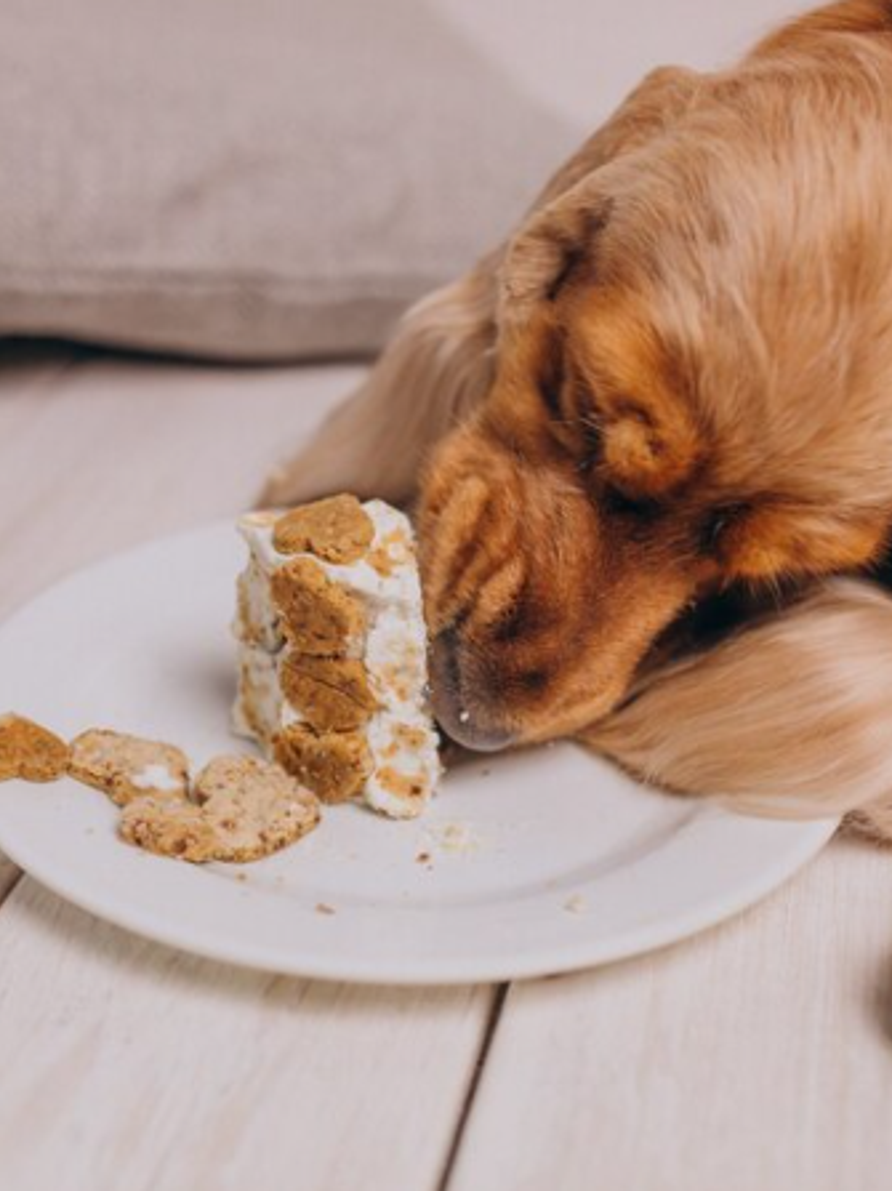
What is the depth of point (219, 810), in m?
0.47
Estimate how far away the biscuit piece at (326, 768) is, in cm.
49.6
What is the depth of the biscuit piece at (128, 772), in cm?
49.0
